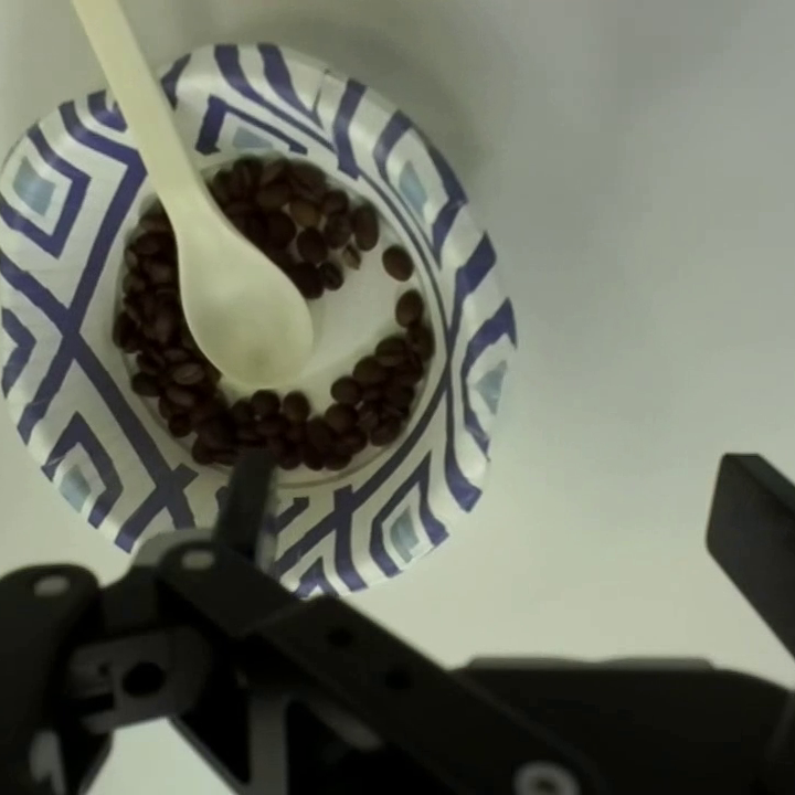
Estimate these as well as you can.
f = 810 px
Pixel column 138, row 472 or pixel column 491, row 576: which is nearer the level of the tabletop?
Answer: pixel column 491, row 576
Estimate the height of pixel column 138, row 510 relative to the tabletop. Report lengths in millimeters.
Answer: 29 mm
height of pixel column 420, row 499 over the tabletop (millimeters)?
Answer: 31 mm
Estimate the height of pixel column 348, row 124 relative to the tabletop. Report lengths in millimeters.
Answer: 32 mm
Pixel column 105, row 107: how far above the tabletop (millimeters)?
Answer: 32 mm
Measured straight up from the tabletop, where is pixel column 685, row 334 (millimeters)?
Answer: 0 mm
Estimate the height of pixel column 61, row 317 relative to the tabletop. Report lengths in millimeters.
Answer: 19 mm
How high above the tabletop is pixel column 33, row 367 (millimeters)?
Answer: 29 mm
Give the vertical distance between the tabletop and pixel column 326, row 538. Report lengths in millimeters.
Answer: 25 mm
